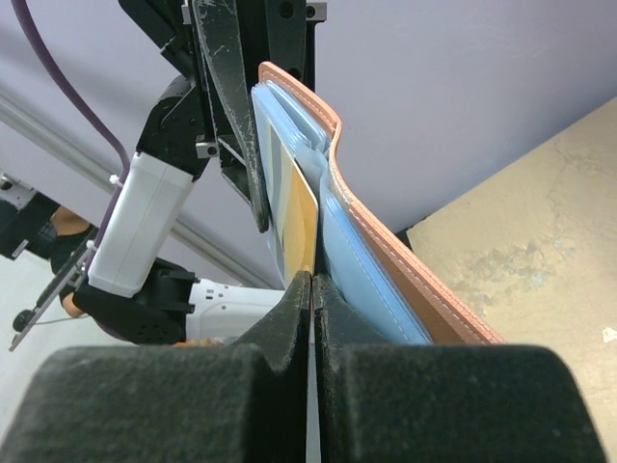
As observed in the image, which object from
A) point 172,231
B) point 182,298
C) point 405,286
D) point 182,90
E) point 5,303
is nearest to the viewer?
point 405,286

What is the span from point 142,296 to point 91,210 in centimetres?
59.8

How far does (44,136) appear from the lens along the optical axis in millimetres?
610

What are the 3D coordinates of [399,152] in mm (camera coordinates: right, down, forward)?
(152, -150, 678)

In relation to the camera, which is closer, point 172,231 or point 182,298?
point 182,298

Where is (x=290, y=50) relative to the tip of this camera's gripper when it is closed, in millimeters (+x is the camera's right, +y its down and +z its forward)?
(-12, -115, 51)

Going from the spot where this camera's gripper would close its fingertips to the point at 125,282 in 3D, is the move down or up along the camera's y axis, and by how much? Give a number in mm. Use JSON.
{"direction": "down", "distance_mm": 33}

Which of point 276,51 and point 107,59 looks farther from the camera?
point 107,59

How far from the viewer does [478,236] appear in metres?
0.617

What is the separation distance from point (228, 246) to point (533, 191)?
0.583 m

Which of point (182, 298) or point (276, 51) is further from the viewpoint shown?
point (182, 298)

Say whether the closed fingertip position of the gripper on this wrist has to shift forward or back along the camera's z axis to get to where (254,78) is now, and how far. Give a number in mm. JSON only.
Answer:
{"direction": "forward", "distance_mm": 52}

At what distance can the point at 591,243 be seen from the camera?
0.484 m

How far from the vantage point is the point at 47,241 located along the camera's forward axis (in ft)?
6.720

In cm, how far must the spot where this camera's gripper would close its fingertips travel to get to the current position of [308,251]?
1.7

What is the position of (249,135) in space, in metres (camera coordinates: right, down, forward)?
(-0.033, -0.051, 0.192)

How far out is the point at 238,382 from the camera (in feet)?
0.108

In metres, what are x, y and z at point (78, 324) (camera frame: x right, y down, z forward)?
(-1.600, 0.595, 2.533)

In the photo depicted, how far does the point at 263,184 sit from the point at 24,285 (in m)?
2.920

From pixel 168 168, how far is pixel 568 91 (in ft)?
2.065

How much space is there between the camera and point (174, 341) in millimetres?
447

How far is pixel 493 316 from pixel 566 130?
34.8cm

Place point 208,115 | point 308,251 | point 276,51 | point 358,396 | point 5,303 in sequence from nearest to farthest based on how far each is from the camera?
point 358,396 < point 308,251 < point 276,51 < point 208,115 < point 5,303

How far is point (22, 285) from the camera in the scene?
94.79 inches

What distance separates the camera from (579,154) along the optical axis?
22.58 inches

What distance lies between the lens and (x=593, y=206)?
512mm

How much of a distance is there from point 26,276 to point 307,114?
301.0cm
